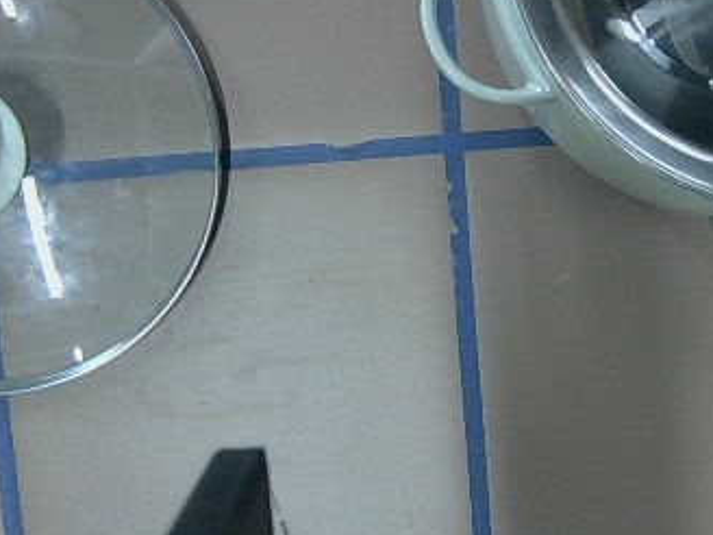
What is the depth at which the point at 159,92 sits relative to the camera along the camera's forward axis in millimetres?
523

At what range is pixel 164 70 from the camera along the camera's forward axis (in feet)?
1.71

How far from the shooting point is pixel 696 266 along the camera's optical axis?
0.51 metres

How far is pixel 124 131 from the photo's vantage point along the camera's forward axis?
1.726 ft

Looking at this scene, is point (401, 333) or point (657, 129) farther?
point (401, 333)

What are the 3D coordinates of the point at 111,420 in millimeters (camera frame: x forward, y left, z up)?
(544, 123, -78)

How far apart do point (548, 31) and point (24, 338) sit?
1.039ft

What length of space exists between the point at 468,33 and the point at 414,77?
3.5 centimetres

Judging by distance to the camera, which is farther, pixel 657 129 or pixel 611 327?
pixel 611 327

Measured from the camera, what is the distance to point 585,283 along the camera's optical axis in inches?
20.24

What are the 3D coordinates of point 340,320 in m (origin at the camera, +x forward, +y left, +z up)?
(0.528, 0.008, -0.027)

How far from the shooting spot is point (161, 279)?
53.2cm

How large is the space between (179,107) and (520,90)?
0.665ft

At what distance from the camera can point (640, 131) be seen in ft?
1.22

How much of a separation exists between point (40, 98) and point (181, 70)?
0.07 metres

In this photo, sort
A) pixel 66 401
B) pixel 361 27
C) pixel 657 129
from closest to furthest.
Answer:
pixel 657 129
pixel 361 27
pixel 66 401

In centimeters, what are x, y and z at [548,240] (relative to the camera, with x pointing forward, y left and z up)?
(51.4, -9.8, 1.4)

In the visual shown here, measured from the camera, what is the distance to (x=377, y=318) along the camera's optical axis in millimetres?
526

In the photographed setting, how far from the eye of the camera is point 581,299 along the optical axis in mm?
515

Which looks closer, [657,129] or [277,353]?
[657,129]

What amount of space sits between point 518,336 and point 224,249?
0.16 metres

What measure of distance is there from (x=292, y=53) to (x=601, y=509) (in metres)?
0.28

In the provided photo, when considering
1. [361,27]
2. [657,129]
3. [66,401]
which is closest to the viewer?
[657,129]
